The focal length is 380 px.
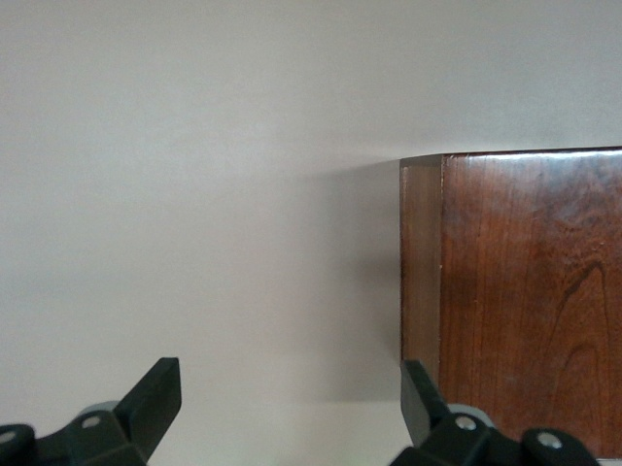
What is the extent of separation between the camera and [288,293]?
2.038ft

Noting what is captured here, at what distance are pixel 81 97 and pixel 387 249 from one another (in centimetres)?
53.3

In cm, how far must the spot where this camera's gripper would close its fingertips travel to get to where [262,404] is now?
55.0

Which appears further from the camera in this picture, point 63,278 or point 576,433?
point 63,278

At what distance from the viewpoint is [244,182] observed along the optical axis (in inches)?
23.33

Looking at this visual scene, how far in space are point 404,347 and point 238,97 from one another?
46.7cm

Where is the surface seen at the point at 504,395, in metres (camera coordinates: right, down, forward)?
(0.210, 0.175, 0.411)

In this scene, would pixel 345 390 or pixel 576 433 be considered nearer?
pixel 576 433

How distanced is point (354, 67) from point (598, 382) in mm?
503

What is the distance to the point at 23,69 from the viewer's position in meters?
0.572

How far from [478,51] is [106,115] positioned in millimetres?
571

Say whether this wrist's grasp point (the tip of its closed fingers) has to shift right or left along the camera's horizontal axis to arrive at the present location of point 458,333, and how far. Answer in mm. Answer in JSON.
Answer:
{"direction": "right", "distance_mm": 164}

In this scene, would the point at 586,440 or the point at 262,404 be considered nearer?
the point at 586,440

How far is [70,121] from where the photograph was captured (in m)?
0.583

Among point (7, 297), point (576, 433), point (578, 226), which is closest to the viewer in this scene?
point (578, 226)

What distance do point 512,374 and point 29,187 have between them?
0.740 m

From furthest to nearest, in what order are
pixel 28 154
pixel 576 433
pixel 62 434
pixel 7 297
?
pixel 7 297, pixel 28 154, pixel 576 433, pixel 62 434

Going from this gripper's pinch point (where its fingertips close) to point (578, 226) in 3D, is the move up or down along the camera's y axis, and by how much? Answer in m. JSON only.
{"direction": "up", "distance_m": 0.073}

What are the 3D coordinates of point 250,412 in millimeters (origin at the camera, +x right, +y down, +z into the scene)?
(-112, 309, 661)

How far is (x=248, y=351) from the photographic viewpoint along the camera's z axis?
64.1 cm

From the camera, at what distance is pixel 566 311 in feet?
1.287

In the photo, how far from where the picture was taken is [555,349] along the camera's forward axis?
40.0 cm

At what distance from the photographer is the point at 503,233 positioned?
380 mm

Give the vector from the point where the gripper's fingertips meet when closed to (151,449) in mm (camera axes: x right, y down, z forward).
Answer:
(-44, 9, -39)

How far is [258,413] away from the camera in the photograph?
661 millimetres

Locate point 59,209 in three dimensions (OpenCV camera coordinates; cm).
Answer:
(-41.4, -4.6, 60.8)

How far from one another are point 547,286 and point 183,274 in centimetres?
51.5
